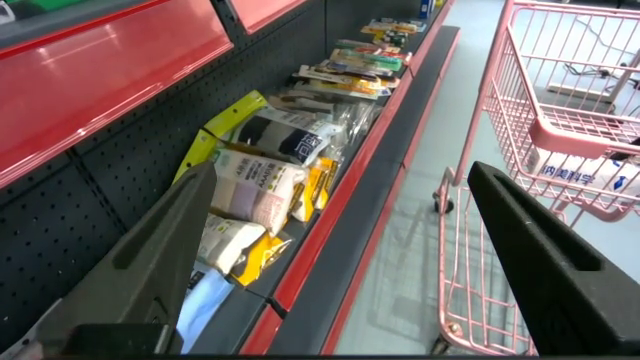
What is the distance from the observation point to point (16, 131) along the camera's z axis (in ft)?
0.430

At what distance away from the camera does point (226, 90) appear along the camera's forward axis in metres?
0.731

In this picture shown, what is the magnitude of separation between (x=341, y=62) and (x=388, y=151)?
42.2 centimetres

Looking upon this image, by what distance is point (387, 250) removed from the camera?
1158 millimetres

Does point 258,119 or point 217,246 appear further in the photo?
point 258,119

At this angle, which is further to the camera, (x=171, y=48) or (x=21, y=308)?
(x=21, y=308)

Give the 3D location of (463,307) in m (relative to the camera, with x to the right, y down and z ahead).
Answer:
(0.428, 0.366, 1.009)

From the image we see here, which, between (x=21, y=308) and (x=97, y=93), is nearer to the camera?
(x=97, y=93)

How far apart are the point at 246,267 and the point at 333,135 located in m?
0.292

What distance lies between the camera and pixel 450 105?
183.4 centimetres

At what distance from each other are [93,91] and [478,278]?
3.863 feet

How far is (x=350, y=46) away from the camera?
1181 mm

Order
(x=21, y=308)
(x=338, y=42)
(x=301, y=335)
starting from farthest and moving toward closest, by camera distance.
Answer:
(x=338, y=42), (x=301, y=335), (x=21, y=308)

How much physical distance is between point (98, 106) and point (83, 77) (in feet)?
0.045

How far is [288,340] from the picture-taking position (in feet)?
2.704

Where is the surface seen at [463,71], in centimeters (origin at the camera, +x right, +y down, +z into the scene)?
(90.9, -75.0, 213.5)

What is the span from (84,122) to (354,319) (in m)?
0.959

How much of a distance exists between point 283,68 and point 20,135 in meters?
0.845

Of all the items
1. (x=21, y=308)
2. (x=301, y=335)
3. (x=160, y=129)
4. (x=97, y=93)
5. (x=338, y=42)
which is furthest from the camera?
(x=338, y=42)

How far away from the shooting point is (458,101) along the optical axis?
6.124ft

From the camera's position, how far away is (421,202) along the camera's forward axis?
1322mm

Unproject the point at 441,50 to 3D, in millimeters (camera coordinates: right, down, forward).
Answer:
(708, -818, 1969)

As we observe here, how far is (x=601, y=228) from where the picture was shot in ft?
4.140
